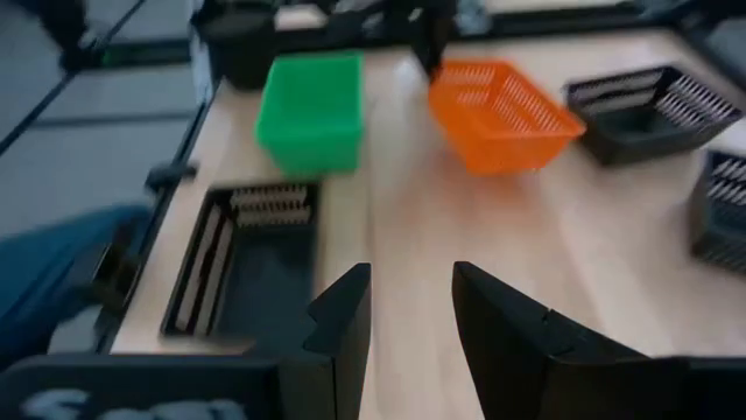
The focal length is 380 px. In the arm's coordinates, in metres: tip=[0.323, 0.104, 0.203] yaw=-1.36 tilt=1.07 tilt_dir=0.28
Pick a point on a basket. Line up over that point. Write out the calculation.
Basket: pixel (500, 111)
Spot straight below the gripper: below the image
Offset right in the image ≈ 0.118 m
Offset up in the image ≈ 0.334 m
Image right, in the arm's axes = (cos(yaw), sin(yaw)) = (cos(-1.36), sin(-1.36)) = (0.209, -0.978)
Image up, in the arm's axes = (-sin(yaw), cos(yaw)) = (0.978, 0.209)
Move = offset right * image right + offset up * image up = 0.118 * (0.209, -0.978) + 0.334 * (0.978, 0.209) = (0.351, -0.046) m
Goal = tip + move = (0.323, 0.104) + (0.351, -0.046) = (0.674, 0.058) m
Length of the move = sqrt(0.351^2 + (-0.046)^2) = 0.354 m
Lined up before the move (within 0.02 m)? 0.354 >= 0.02, so no
